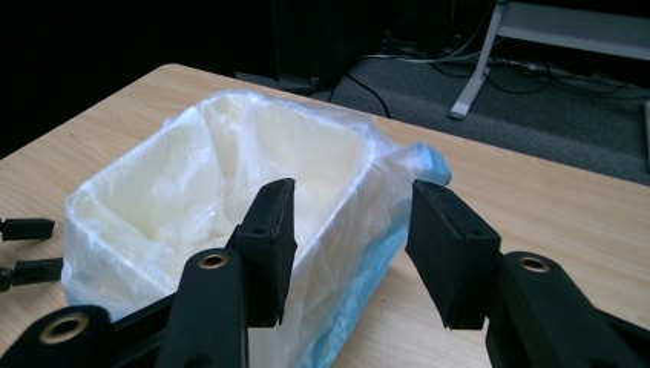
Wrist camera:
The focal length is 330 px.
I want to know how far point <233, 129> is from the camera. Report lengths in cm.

29.2 cm.

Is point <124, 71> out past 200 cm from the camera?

No.

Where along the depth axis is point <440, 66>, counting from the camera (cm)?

183.2 cm.

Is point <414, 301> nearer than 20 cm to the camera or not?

No.

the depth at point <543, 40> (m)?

1.461 m.

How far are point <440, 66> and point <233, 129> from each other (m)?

1.802 m.

